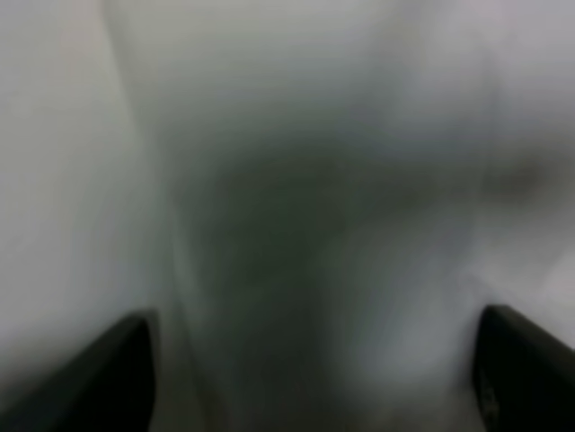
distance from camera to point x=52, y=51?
3.3 in

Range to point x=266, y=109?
4.0 in

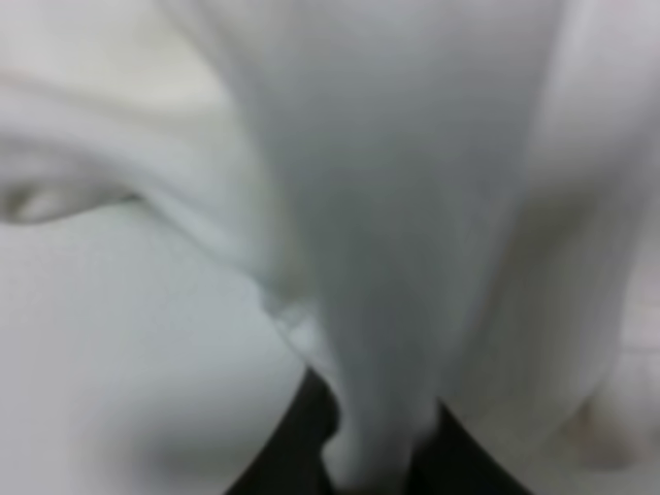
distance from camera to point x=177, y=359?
5.2 in

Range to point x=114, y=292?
5.1 in

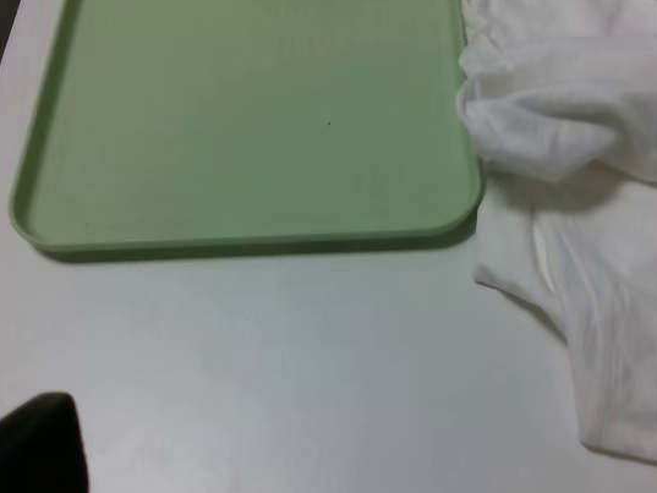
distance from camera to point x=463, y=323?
13.0 in

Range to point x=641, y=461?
11.7 in

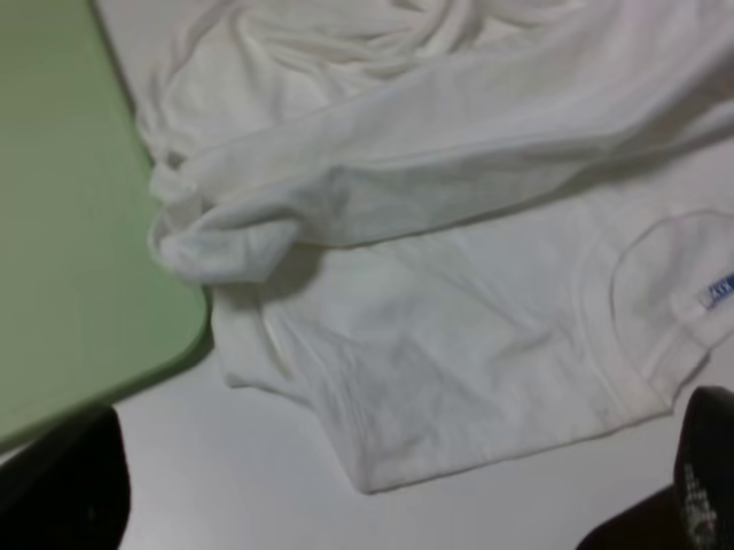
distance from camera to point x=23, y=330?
13.3 in

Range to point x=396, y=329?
13.6 in

